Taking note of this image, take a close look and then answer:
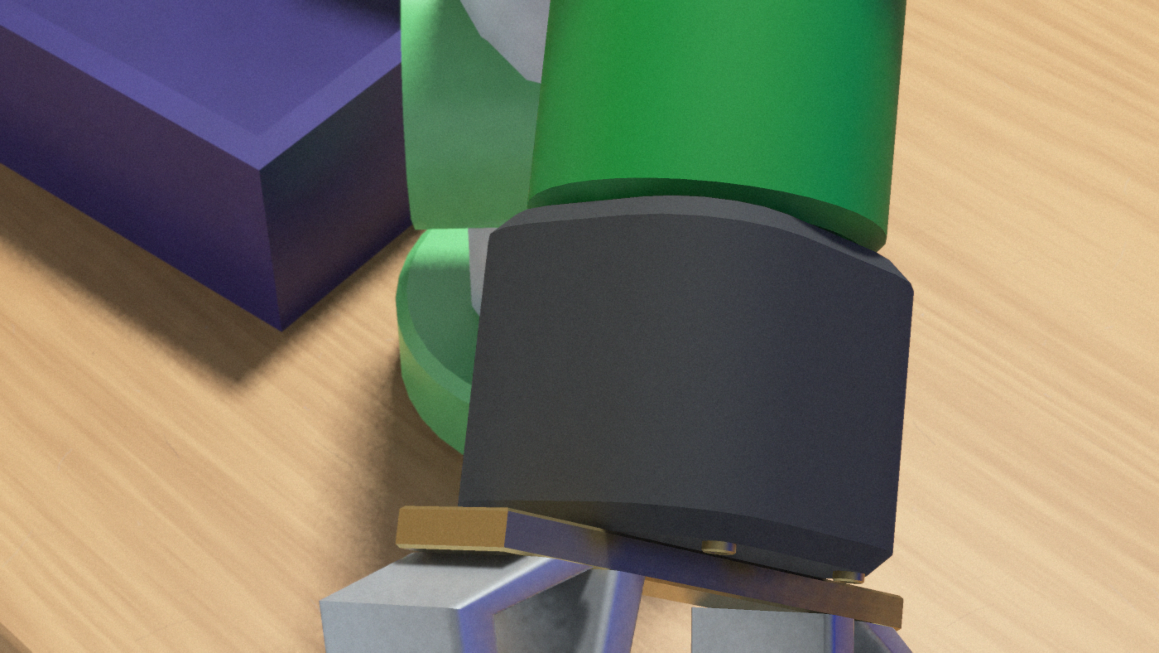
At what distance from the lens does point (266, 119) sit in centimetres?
87.2

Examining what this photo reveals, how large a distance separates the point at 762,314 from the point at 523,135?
0.335 meters

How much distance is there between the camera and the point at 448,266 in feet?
2.528

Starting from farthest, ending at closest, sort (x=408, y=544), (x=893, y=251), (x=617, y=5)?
(x=893, y=251), (x=617, y=5), (x=408, y=544)

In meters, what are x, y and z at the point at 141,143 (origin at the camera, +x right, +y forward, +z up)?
(-0.149, 0.783, 0.062)

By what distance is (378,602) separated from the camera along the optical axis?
12.23 inches

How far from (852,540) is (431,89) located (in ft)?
1.101

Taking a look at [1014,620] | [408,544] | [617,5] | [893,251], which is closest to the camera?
[408,544]

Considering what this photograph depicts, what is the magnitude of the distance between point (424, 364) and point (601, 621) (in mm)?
424

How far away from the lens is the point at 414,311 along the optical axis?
29.76 inches

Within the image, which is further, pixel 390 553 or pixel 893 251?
pixel 893 251

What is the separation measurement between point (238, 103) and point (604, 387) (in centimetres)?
56.9

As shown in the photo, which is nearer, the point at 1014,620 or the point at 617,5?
the point at 617,5

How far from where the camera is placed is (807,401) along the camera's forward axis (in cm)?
33.8

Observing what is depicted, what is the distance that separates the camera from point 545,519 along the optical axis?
1.049ft

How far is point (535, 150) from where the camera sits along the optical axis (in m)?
0.365

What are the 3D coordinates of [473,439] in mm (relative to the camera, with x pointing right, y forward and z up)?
(-16, 350, -17)

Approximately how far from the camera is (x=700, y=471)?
0.326m

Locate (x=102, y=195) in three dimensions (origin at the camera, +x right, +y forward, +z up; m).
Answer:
(-0.171, 0.823, 0.047)

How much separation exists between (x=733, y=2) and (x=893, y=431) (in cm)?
7.1

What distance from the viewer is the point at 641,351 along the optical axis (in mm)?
331

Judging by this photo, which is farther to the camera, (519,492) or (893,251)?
(893,251)

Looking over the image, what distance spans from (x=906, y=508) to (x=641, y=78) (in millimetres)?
418
